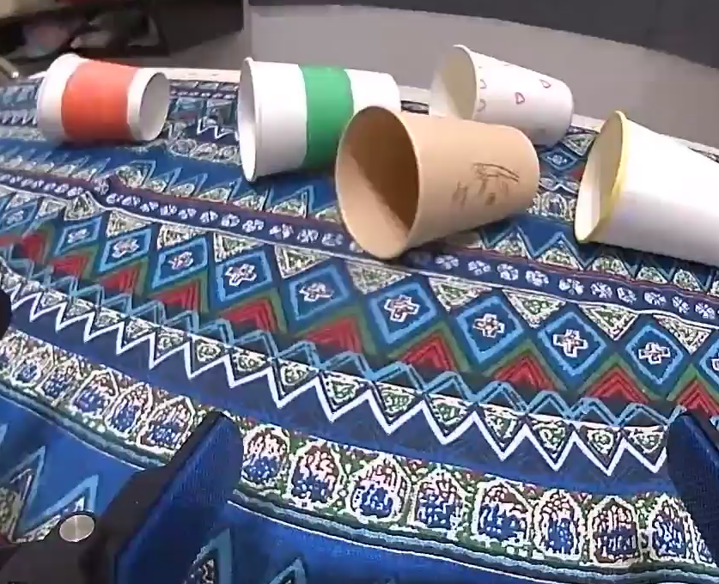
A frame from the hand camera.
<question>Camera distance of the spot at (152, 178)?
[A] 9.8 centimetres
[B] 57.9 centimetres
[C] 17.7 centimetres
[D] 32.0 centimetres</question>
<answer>D</answer>
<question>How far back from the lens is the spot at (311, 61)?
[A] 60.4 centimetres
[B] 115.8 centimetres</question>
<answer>B</answer>
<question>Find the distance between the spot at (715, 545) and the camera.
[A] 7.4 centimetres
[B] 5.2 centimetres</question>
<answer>A</answer>
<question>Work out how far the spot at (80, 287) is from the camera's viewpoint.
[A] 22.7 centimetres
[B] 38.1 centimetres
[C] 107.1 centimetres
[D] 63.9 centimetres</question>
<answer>A</answer>
